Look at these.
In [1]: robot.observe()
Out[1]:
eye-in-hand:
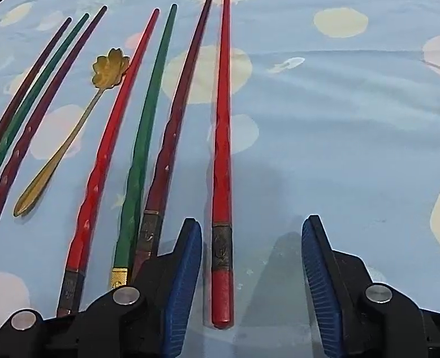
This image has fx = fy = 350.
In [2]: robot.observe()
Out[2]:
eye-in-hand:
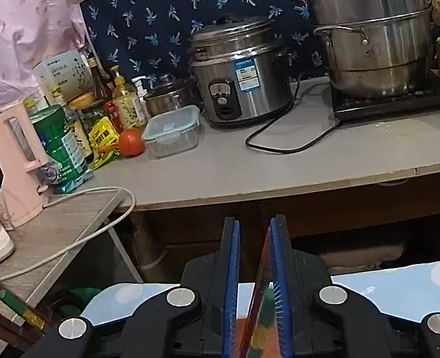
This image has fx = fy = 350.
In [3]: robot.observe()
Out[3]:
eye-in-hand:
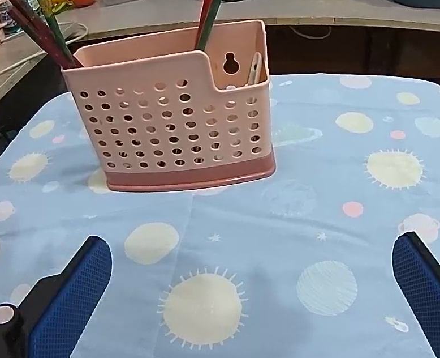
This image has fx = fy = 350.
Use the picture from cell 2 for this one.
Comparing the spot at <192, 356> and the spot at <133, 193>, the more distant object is the spot at <133, 193>.
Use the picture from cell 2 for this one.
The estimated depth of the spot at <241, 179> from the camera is 67.0 centimeters.
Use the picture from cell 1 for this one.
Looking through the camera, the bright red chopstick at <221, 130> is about 16.6 centimeters away.
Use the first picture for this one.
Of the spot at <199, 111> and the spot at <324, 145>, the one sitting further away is the spot at <199, 111>.
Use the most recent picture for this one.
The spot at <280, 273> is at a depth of 27.7 centimeters.
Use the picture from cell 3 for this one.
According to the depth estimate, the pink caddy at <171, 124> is 31.5 centimeters from the camera.
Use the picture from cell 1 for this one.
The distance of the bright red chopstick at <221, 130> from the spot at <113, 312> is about 10.9 centimeters.
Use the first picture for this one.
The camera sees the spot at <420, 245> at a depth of 11.8 centimeters.
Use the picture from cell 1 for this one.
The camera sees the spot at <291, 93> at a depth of 17.3 centimeters.
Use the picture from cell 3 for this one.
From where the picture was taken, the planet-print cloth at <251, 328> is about 24.7 centimeters away.
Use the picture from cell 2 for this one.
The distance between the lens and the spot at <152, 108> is 111.0 centimeters.
